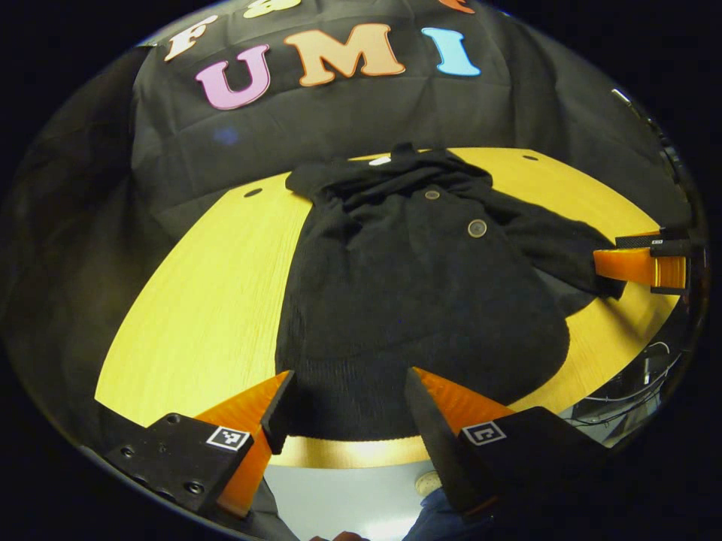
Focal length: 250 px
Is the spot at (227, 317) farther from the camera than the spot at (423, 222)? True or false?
False
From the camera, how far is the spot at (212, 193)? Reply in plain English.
The depth at the spot at (212, 193) is 28.1 in.
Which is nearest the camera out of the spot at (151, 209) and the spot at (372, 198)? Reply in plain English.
Comparing how far the spot at (151, 209) and the spot at (372, 198) are from the camera, the nearer is the spot at (372, 198).
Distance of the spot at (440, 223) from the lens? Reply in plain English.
The spot at (440, 223) lies at roughly 9.6 in from the camera.
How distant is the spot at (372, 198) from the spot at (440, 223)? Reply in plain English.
Going straight from the spot at (440, 223) to the spot at (372, 198) covers 4.4 in.
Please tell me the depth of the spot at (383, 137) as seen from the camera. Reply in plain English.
By my estimate, the spot at (383, 137) is 26.1 in from the camera.
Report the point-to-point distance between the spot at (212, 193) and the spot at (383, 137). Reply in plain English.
The distance separating the spot at (212, 193) and the spot at (383, 137) is roughly 25.5 in.
